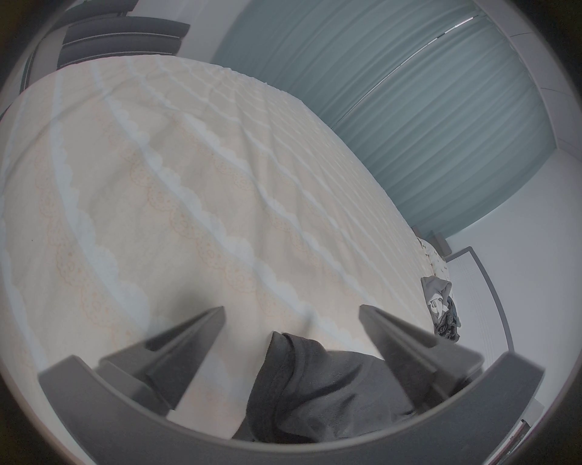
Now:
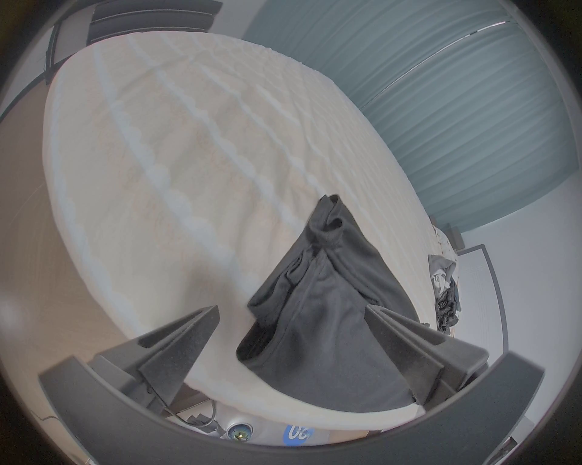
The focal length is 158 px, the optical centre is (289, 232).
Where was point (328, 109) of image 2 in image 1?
[295, 133]
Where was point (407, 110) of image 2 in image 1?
[381, 124]
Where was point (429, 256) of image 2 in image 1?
[422, 279]
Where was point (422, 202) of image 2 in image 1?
[404, 213]
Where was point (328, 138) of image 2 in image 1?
[295, 178]
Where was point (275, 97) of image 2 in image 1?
[215, 129]
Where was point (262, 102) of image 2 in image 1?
[187, 143]
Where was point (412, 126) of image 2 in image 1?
[387, 139]
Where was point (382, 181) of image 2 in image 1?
[366, 214]
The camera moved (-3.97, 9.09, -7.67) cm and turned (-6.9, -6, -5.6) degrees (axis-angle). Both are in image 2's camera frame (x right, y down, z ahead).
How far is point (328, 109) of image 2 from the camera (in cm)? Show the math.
Same point in image 1: (295, 133)
Lens distortion: too large to triangulate
Depth by eye ≈ 40.5 cm
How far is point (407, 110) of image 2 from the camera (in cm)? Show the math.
Same point in image 1: (381, 124)
Lens distortion: too large to triangulate
Depth by eye ≈ 96.0 cm
